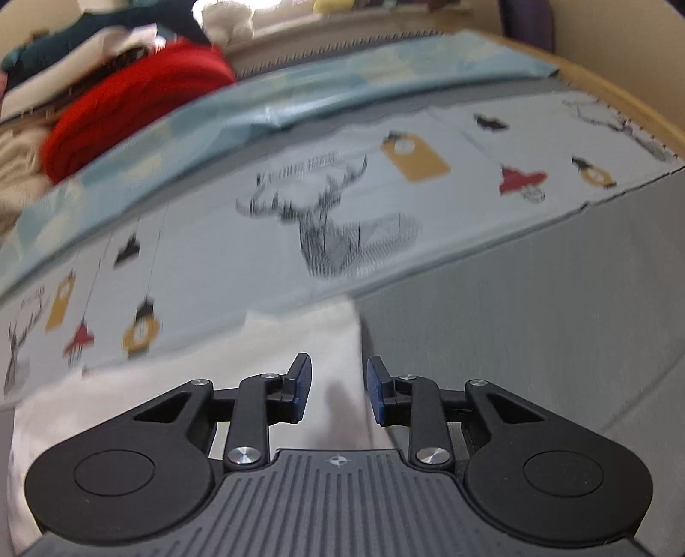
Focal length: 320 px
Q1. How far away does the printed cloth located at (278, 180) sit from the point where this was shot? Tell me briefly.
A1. I'd say 43.3 centimeters.

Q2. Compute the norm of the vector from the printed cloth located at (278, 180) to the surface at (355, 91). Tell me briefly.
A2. Looks like 29.5 centimeters.

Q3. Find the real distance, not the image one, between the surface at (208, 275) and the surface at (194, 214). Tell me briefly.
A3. Straight line: 14.7 centimeters.

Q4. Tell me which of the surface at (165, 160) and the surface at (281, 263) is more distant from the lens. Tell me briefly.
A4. The surface at (165, 160) is deeper.

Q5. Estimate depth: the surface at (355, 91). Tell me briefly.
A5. 55.8 centimeters or so.

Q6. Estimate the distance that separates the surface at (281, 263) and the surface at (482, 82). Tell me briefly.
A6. I get 59.4 centimeters.

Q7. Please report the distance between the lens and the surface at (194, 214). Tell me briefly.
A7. Maybe 43.6 centimeters.

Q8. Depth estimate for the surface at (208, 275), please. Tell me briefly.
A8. Its depth is about 34.5 centimeters.

